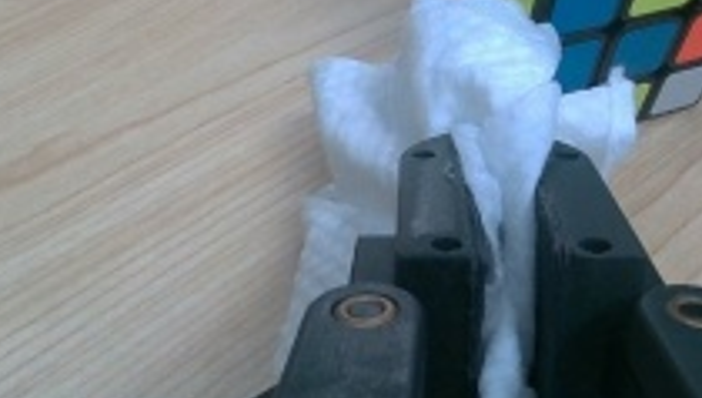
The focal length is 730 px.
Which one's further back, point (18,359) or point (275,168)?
point (275,168)

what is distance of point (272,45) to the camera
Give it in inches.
7.4 inches

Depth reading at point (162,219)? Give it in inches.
6.3 inches

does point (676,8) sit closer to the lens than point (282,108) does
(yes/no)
yes

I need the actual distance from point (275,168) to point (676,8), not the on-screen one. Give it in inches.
3.6 inches

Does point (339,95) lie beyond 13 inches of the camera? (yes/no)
no

